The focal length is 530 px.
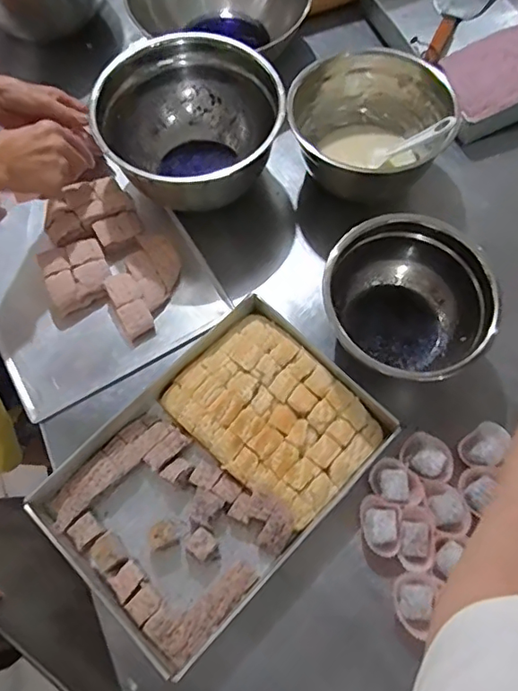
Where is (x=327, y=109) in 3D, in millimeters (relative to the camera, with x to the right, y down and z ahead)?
(88, -302, 670)

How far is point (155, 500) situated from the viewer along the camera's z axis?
54.1cm

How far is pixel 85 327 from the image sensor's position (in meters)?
0.613

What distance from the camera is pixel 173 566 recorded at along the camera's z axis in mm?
515

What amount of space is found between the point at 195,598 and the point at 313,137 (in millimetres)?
564

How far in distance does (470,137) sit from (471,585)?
0.624 meters

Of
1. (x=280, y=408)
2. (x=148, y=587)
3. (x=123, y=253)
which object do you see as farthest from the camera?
(x=123, y=253)

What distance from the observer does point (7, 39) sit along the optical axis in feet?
2.736

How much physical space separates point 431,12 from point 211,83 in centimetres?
39.3

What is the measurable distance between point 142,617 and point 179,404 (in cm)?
19.7

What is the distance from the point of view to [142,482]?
1.792 ft

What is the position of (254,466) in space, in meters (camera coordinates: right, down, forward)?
(-0.005, 0.119, 0.520)

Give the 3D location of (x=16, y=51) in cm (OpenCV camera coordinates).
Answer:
(-38.2, -46.4, 83.4)

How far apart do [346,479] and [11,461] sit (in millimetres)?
466

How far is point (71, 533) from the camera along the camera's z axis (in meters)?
0.516

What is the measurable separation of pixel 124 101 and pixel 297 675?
25.75 inches

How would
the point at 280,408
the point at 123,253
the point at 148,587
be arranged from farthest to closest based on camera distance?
the point at 123,253 > the point at 280,408 > the point at 148,587

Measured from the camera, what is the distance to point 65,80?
83.2 centimetres

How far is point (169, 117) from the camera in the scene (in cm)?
66.6

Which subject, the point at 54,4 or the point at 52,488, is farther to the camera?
the point at 54,4

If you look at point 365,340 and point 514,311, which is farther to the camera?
point 514,311

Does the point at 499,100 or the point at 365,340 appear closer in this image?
the point at 365,340

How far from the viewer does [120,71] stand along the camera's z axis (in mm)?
611
